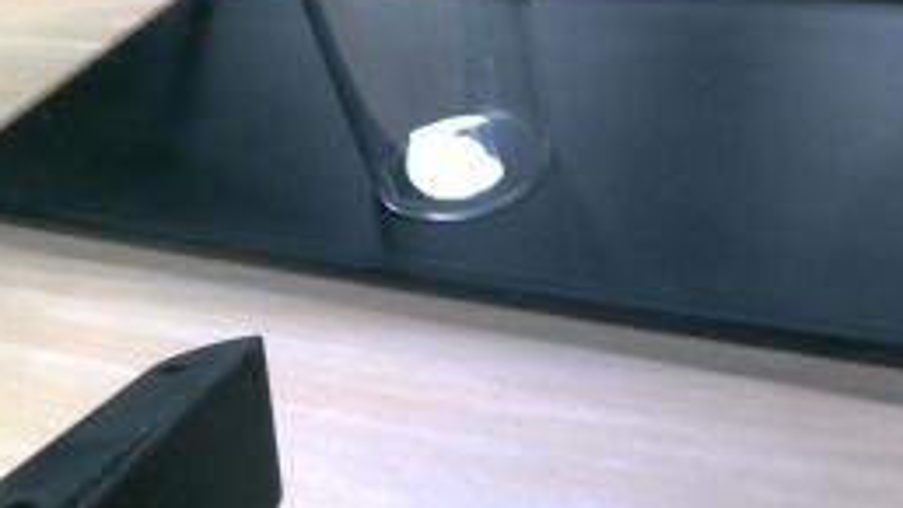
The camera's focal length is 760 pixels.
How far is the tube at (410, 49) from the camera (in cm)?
21.3
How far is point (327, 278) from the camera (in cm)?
24.3
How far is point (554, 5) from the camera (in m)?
0.336
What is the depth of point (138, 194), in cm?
27.8
